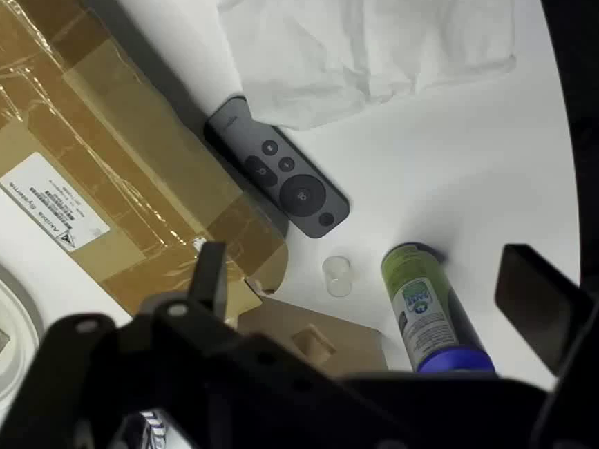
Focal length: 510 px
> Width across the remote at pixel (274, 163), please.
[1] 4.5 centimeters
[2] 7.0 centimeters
1
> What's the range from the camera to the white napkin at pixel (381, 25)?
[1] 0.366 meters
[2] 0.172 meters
1
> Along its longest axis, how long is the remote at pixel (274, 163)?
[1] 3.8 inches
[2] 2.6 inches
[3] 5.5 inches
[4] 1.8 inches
3
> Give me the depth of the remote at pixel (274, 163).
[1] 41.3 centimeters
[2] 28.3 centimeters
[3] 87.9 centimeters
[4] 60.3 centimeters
1
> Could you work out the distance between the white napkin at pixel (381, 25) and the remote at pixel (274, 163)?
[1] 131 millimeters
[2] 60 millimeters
1
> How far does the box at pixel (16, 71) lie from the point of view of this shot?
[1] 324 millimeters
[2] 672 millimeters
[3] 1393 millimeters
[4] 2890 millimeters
1
